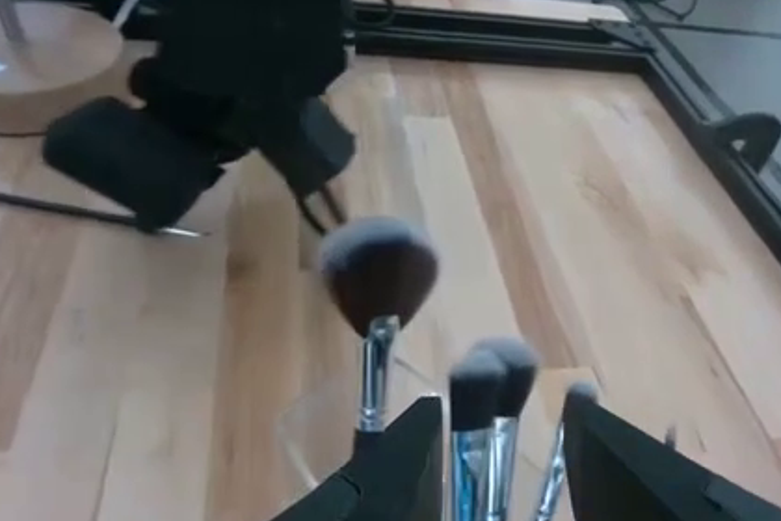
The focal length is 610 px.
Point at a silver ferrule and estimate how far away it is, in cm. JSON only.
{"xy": [383, 326], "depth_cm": 22.8}
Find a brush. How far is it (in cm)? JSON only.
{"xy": [376, 265], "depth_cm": 21.7}
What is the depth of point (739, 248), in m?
0.47
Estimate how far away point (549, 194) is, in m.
0.47
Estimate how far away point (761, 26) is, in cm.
320.2
